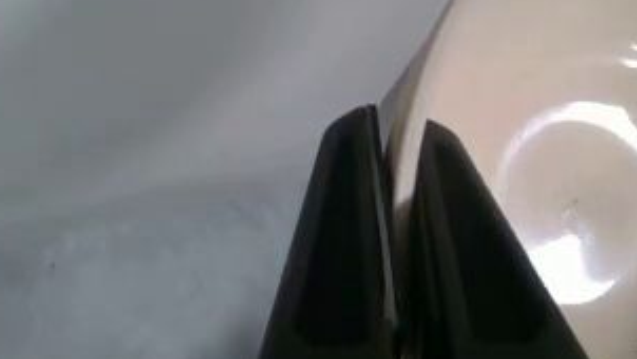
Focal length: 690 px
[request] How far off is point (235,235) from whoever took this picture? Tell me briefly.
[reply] Maybe 774 mm.
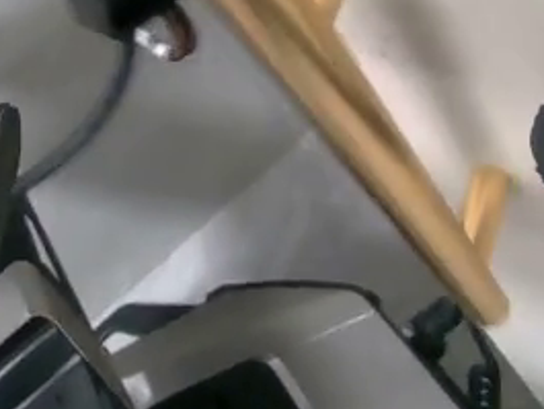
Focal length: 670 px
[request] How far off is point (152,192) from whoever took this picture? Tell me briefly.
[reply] Maybe 898 mm.
